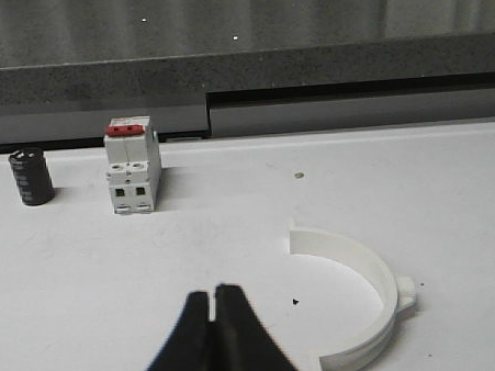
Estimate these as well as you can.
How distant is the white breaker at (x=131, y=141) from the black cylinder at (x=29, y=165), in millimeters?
98

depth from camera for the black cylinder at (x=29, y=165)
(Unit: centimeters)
47.6

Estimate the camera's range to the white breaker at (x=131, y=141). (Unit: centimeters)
45.0

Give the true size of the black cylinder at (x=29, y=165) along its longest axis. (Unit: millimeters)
51

